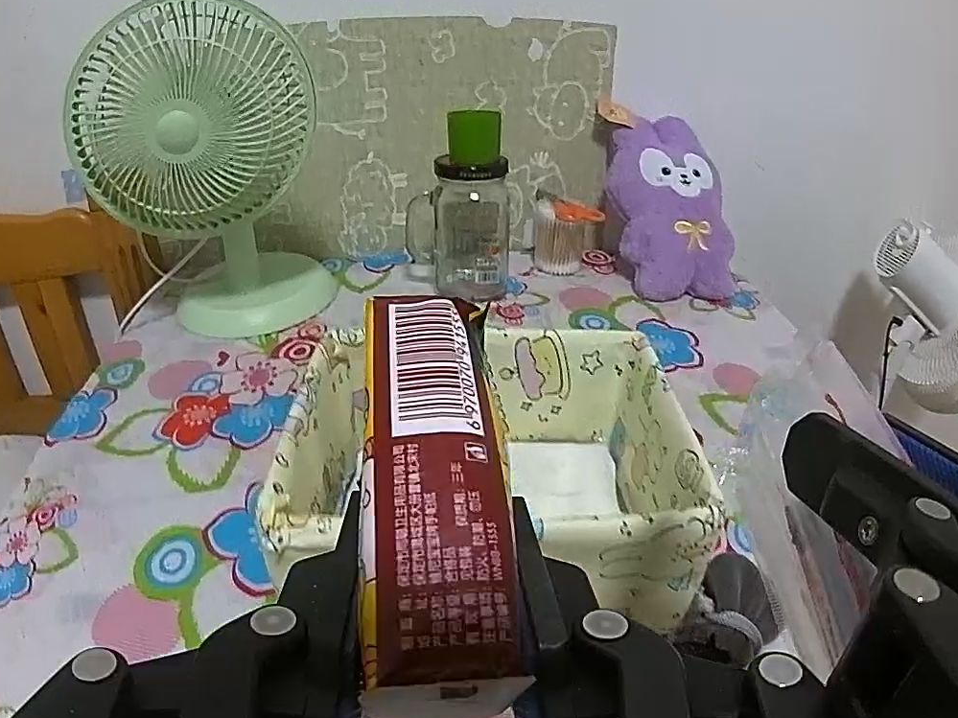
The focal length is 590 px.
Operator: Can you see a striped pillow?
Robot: No.
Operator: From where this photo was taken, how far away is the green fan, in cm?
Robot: 41.4
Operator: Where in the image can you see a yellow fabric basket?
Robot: x=665, y=532
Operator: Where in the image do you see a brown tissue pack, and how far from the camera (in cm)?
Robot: x=440, y=454, 8.9 cm
